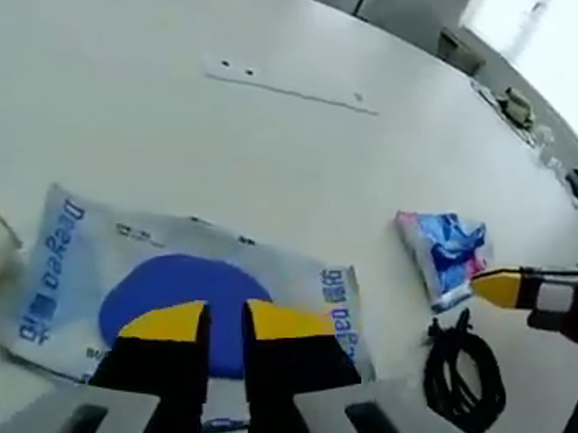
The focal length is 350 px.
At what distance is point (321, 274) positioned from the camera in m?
0.25

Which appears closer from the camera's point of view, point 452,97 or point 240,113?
point 240,113

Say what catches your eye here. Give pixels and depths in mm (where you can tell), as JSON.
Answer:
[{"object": "cable", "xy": [463, 371]}, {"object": "flat white strip", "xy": [291, 84], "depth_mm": 444}, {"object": "white table", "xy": [186, 40], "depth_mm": 399}, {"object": "white-and-blue wipes packet", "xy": [186, 292], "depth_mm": 191}]

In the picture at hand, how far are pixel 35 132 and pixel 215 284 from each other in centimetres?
18.1

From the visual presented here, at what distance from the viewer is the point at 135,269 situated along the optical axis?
18.4 cm

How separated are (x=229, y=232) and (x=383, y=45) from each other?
0.89m

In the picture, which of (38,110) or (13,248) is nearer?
(13,248)

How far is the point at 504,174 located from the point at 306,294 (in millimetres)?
677

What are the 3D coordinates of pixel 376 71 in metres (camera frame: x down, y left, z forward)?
(-0.297, -0.196, 0.676)

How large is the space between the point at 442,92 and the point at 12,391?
1.01 meters

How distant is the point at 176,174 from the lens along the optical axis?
258 millimetres

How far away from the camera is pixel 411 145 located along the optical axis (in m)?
0.50

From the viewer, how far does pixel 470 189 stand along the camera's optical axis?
0.52 m

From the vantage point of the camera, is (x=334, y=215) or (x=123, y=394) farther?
(x=334, y=215)

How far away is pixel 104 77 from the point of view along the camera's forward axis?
0.28 metres

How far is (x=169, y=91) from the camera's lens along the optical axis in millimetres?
316

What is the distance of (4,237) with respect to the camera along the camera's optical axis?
0.401 feet

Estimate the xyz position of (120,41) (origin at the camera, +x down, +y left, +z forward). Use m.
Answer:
(-0.201, 0.193, 0.331)
